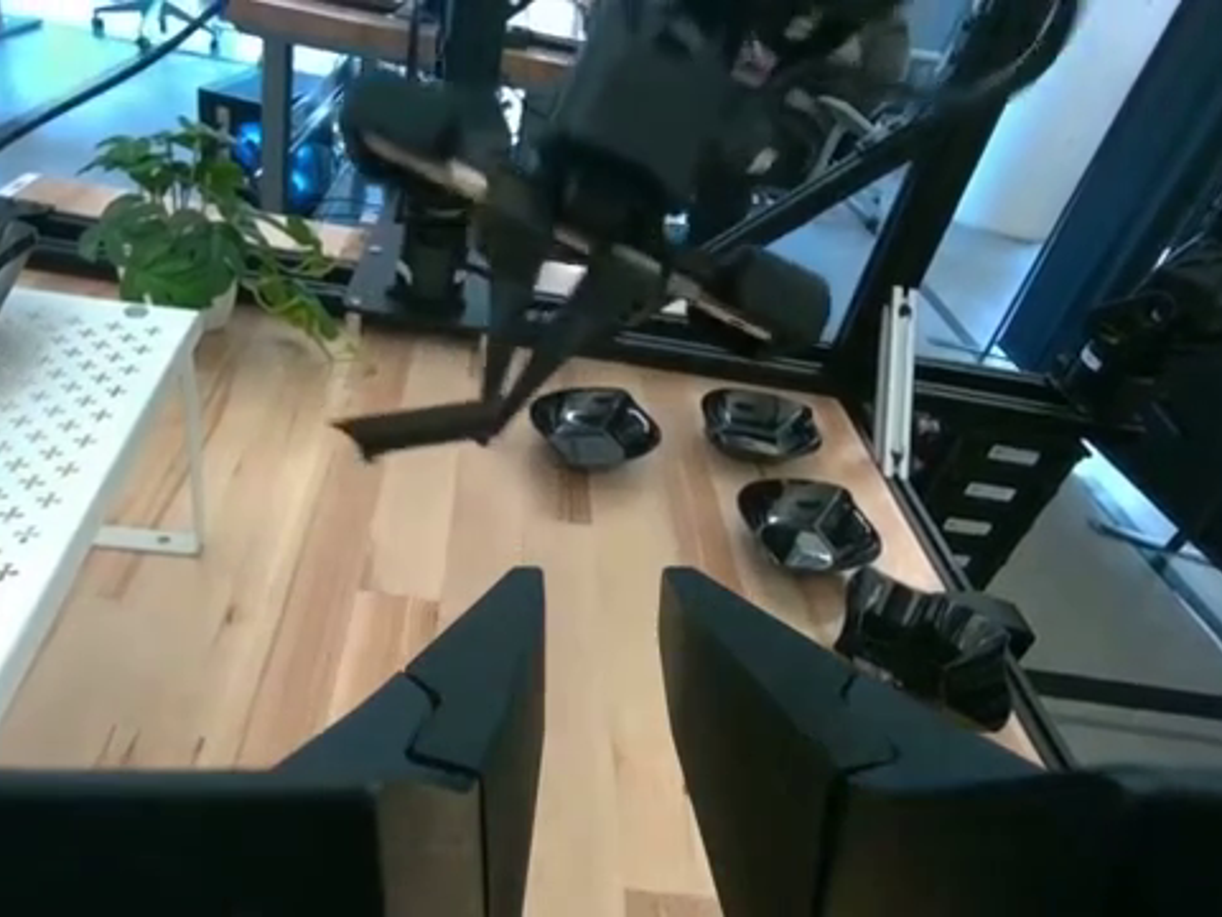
How about the rounded glossy black mini plate at (591, 421), does it exceed 4.1 inches across? Return JSON.
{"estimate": false}
Estimate depth: the rounded glossy black mini plate at (591, 421). Use inches. Return JSON.
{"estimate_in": 21.7}
